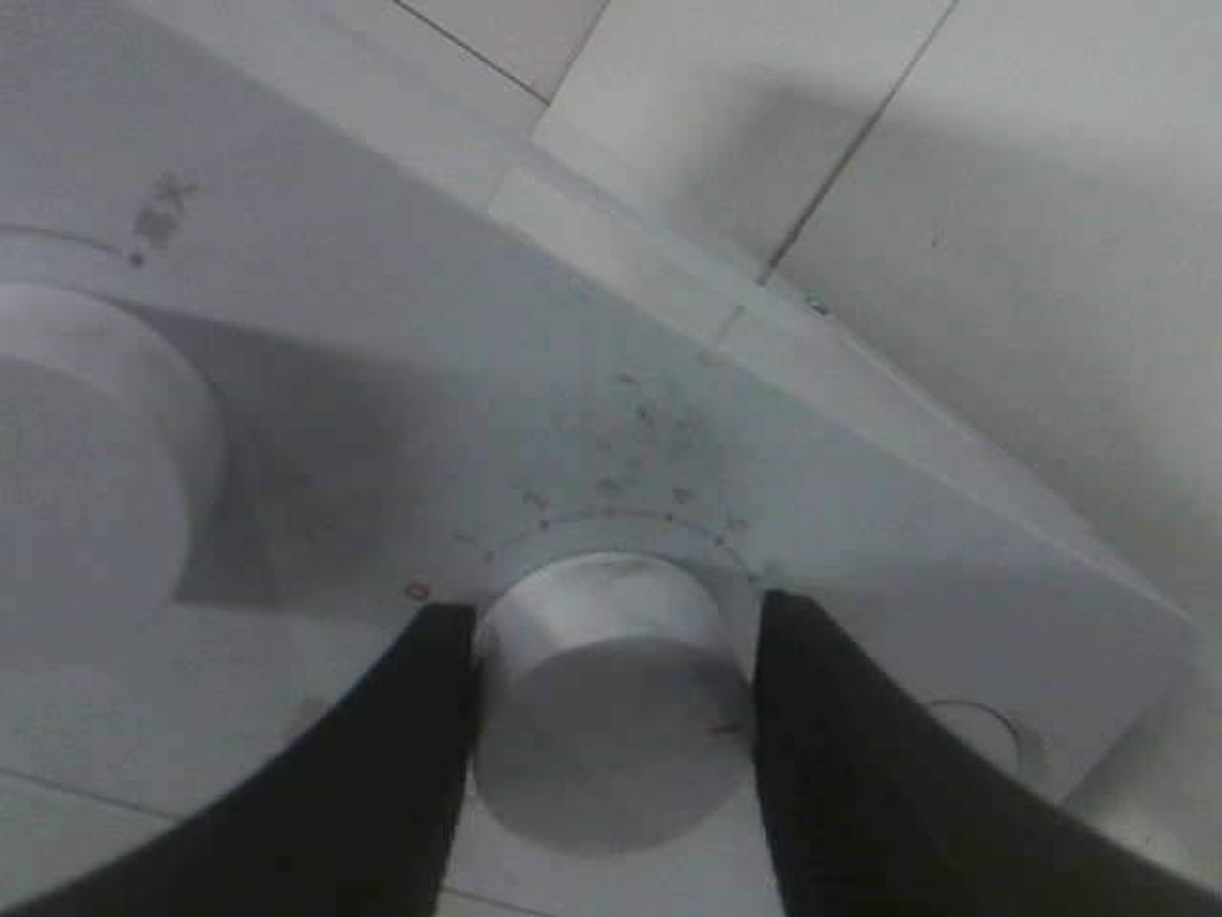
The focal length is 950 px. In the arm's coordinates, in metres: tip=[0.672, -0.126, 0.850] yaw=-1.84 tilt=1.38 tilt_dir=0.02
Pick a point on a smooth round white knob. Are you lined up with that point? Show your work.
Smooth round white knob: at (608, 736)
Going straight down, the gripper lands at: (611, 668)
Error right in the image ≈ 0.001 m
Error up in the image ≈ -0.010 m
Image right, in the arm's axes = (cos(yaw), sin(yaw)) = (cos(-1.84), sin(-1.84)) = (-0.266, -0.964)
Image up, in the arm's axes = (-sin(yaw), cos(yaw)) = (0.964, -0.266)
Move = error right * image right + error up * image up = 0.001 * (-0.266, -0.964) + (-0.010) * (0.964, -0.266) = (-0.010, 0.002) m
Target = tip + move = (0.672, -0.126) + (-0.010, 0.002) = (0.662, -0.124) m
Distance to move = sqrt((-0.010)^2 + 0.002^2) = 0.010 m
Lined up (within 0.02 m)? 0.010 < 0.02, so yes
